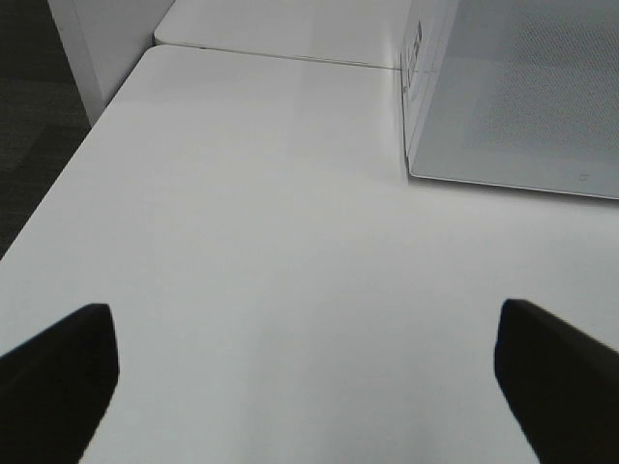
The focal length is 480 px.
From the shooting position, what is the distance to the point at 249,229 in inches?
15.46

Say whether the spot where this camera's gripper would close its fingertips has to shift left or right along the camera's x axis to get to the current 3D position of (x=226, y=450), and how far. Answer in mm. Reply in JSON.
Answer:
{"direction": "left", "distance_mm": 46}

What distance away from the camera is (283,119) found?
497 mm

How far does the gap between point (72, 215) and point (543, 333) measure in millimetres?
378

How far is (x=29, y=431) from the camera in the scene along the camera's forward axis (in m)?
0.085

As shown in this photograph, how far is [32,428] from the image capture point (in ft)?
0.281

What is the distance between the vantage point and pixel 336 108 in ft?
1.693

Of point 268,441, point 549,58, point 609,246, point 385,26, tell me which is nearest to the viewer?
point 268,441

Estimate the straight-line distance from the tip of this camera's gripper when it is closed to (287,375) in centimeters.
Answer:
20.4

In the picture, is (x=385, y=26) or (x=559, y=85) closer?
(x=559, y=85)

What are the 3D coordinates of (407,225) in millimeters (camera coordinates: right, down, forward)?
(85, 13, 406)

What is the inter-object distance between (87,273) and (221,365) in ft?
0.415

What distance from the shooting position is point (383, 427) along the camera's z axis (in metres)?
0.292

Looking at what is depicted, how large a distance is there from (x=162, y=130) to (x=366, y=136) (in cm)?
20.4

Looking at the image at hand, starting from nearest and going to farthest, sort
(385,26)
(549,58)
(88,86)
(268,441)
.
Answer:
(268,441)
(549,58)
(88,86)
(385,26)

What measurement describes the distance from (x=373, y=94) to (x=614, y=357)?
1.564 feet

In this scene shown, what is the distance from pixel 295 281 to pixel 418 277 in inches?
3.76

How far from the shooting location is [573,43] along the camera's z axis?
0.339 meters

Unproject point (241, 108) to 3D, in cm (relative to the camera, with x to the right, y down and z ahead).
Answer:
(-7.0, -10.8, 50.5)

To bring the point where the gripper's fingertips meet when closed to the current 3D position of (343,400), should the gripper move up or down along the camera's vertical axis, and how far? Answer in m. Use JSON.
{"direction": "down", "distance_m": 0.088}

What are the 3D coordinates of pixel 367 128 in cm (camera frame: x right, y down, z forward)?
(6.2, -8.6, 49.6)

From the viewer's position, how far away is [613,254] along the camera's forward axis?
0.399 m

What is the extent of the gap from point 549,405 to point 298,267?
27.6cm

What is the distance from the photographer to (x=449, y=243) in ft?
1.297

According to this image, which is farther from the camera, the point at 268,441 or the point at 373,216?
the point at 373,216

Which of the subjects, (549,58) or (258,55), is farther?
(258,55)

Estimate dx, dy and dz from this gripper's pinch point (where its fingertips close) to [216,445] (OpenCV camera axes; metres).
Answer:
(-0.053, 0.104, 0.158)
